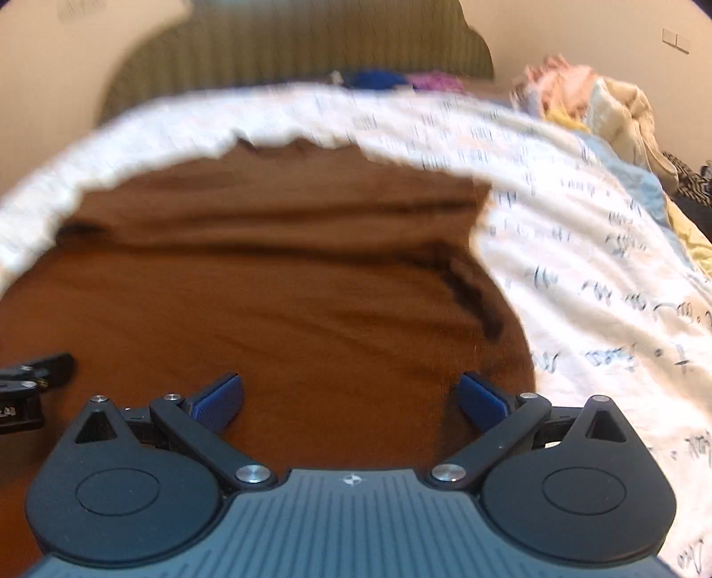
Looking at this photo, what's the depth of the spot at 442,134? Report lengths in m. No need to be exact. 0.41 meters.
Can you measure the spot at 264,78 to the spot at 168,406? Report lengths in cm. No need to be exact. 126 centimeters.
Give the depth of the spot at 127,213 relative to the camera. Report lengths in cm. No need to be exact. 25 centimeters.
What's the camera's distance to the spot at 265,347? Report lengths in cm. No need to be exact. 16 centimeters.
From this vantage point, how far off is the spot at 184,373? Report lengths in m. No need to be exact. 0.15 meters.
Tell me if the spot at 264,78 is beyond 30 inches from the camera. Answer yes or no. Yes.
